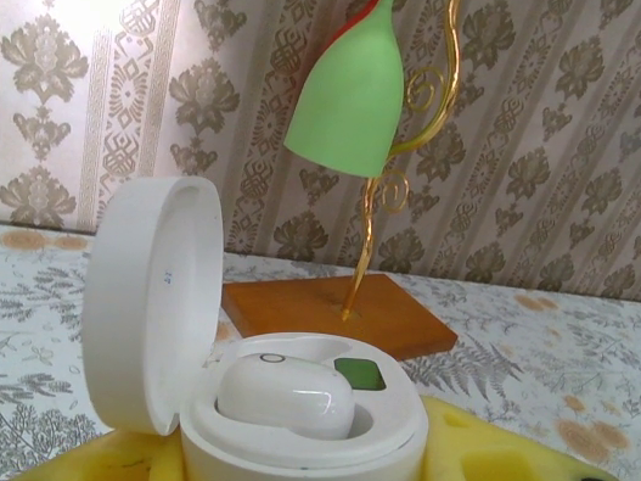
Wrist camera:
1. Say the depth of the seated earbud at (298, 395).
6.8cm
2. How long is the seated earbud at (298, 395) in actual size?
2.1cm
